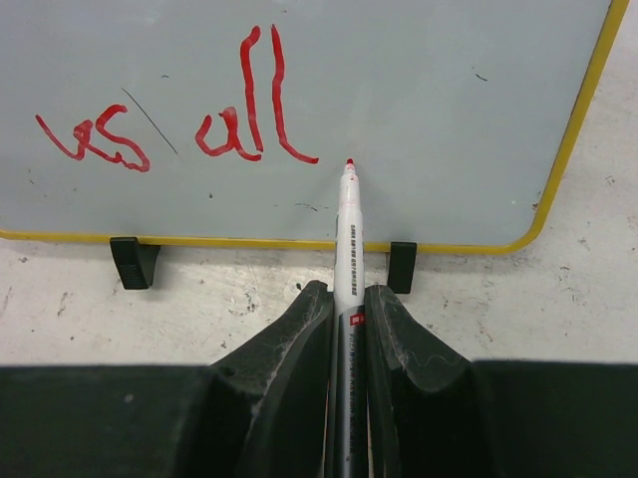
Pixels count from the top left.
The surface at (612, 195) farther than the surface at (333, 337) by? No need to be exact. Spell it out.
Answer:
twelve centimetres
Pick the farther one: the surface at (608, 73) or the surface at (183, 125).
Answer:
the surface at (608, 73)
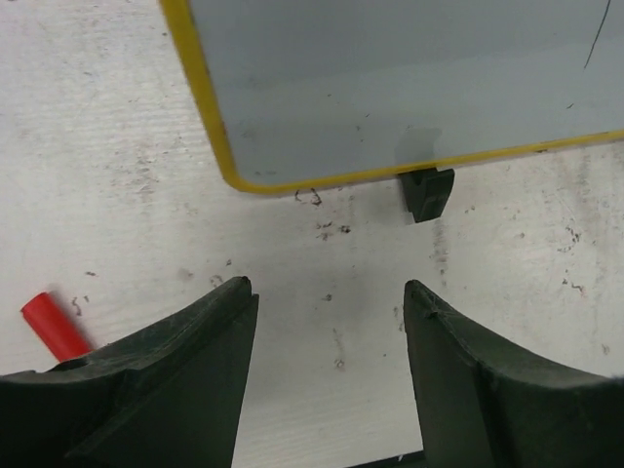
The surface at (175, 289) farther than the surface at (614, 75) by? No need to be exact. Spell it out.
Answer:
six centimetres
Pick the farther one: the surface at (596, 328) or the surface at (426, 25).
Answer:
the surface at (596, 328)
